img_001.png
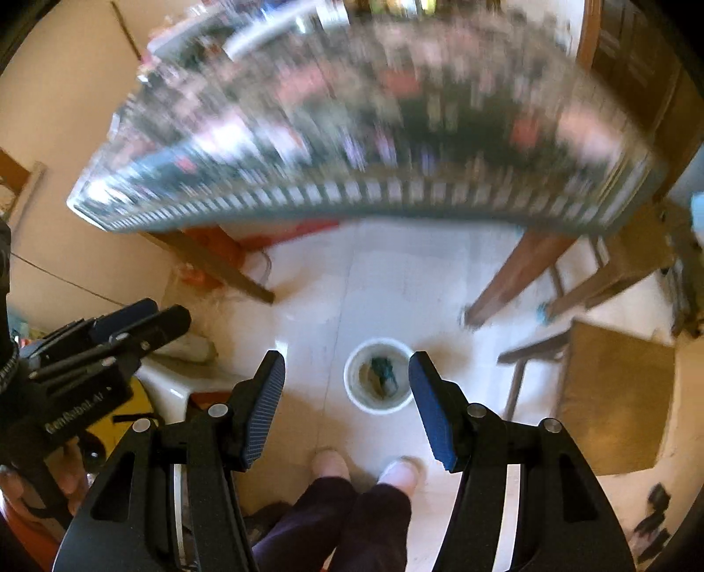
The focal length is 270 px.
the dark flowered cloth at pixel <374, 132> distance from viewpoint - 144 millimeters.
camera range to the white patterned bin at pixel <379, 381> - 729 millimeters.
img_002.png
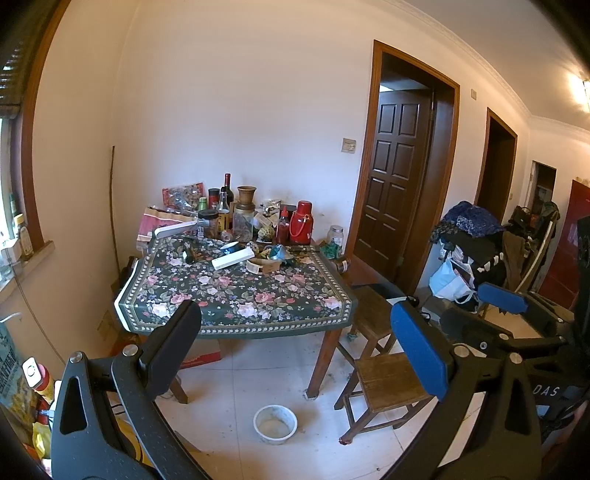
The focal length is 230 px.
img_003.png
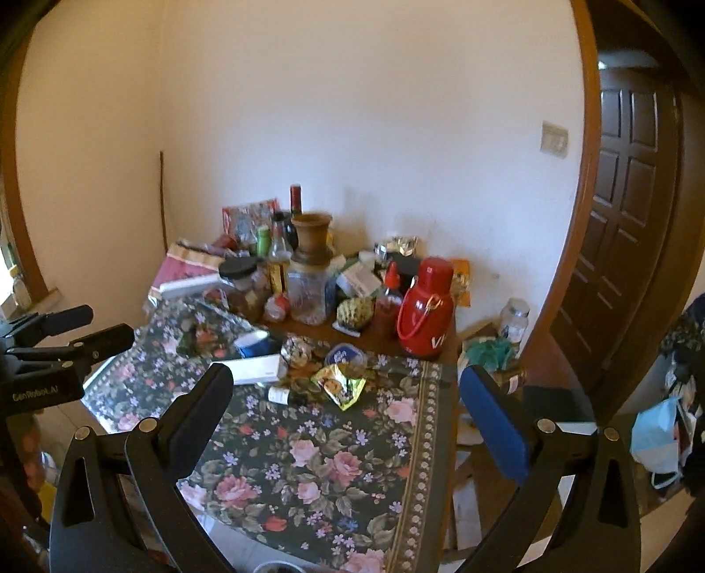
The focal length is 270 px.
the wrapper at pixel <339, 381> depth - 467 millimeters.
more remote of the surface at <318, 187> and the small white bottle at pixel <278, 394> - The surface at <318, 187>.
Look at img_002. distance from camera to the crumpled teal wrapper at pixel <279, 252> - 828 millimeters.
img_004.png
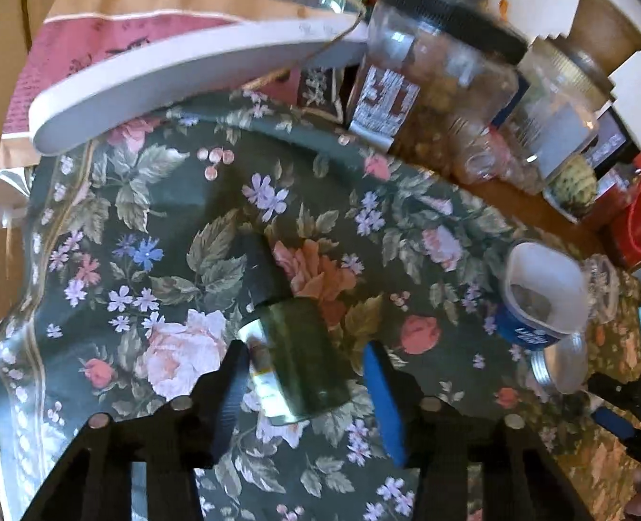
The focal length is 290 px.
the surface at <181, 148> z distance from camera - 166 millimeters.
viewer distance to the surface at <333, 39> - 189 millimeters.
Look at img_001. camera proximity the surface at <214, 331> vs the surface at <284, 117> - The surface at <284, 117>.
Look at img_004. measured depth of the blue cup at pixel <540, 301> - 204 millimeters.
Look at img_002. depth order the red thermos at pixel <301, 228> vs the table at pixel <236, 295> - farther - The red thermos.
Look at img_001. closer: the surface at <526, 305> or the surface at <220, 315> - The surface at <526, 305>.
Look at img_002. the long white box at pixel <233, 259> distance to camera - 807 millimeters.
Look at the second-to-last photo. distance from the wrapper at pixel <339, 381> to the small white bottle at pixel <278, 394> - 111 millimeters.
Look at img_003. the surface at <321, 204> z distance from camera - 805 millimeters.
